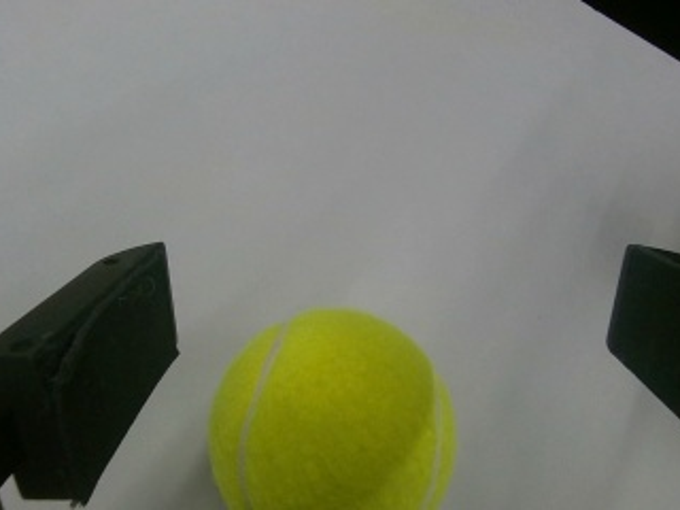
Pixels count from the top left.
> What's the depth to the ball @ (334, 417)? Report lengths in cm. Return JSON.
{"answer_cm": 10.0}
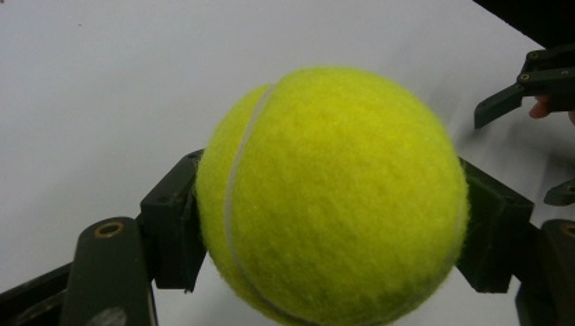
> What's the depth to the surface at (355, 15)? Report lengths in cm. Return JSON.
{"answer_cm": 31.3}
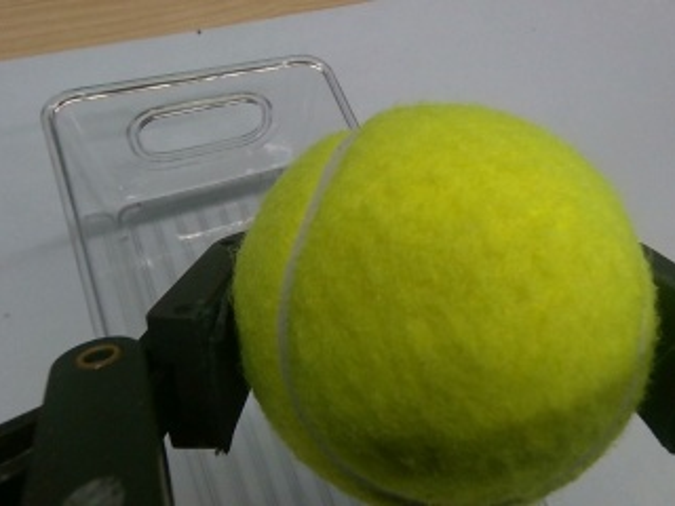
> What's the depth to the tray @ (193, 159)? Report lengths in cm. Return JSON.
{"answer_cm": 24.6}
